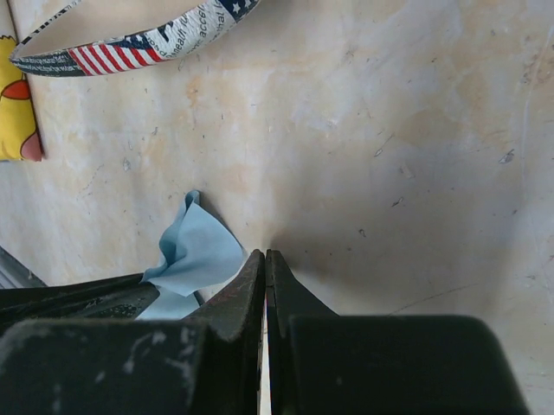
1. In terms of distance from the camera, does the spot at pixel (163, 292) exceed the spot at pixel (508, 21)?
yes
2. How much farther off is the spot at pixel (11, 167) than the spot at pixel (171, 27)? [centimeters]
29.5 centimeters
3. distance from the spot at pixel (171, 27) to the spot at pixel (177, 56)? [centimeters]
1.1 centimeters
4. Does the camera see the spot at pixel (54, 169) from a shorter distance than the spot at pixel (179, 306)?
no
